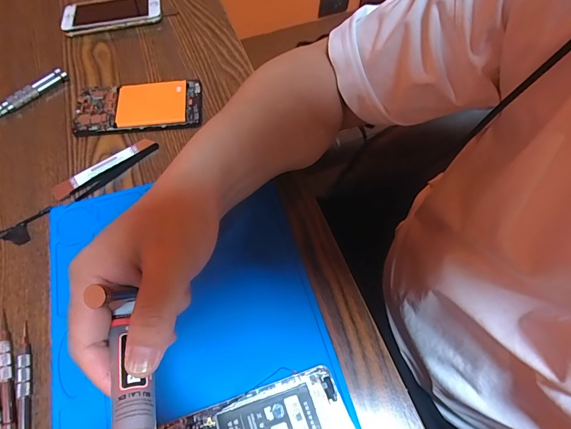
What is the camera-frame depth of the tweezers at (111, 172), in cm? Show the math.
Edge pixels: (56, 199), (155, 142)
Actual size across the line of sight ≈ 12.3 cm
Apparent size = √((155 - 56)² + (199 - 142)²) = 114 px
Focal length ≈ 350 px
Distance = focal length · actual size / apparent size = 350 · 12.3 / 114 = 37.8 cm
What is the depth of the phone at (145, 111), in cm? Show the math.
Edge pixels: (72, 115), (202, 103)
Actual size across the line of sight ≈ 15.3 cm
Apparent size = √((202 - 72)² + (115 - 103)²) = 131 px
Distance = focal length · actual size / apparent size = 350 · 15.3 / 131 = 40.9 cm
